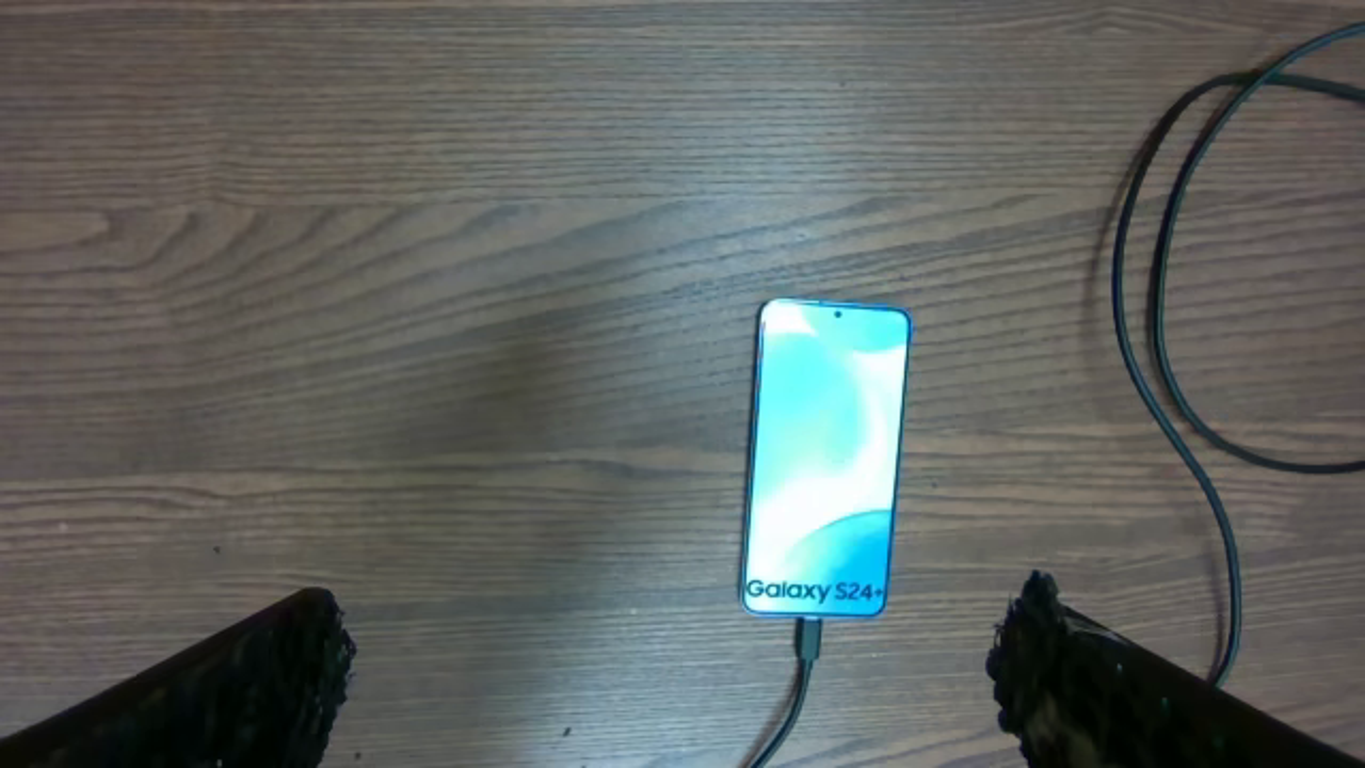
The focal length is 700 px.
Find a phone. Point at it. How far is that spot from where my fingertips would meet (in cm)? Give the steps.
Where the fingertips would meet: pixel (677, 630), depth ~ 9.5 cm
Phone: pixel (832, 370), depth ~ 34.0 cm
Ahead = object depth - fingertip depth = 34.0 - 9.5 = 24.5 cm
Right of the fingertips ~ 7.4 cm
Down from the fingertips ~ -4.1 cm
Straight-line distance = sqrt(ahead**2 + right**2 + down**2) = sqrt(24.5**2 + 7.4**2 + (-4.1)**2) = 25.9 cm
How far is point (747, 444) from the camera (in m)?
0.349
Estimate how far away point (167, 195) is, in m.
0.317
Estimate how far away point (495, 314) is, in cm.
33.3
